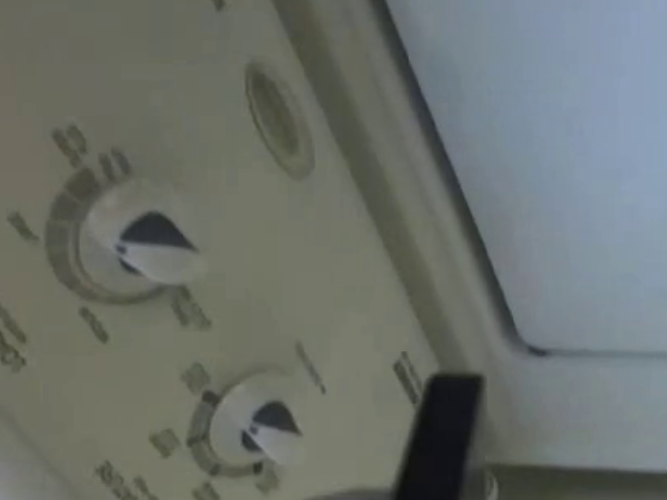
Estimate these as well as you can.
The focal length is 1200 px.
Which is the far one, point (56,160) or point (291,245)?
Point (291,245).
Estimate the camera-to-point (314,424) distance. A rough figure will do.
Around 19 inches.
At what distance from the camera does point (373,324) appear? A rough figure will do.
Around 20 inches.
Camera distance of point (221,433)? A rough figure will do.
Around 18 inches.
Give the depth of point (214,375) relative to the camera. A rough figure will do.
Around 18 inches.
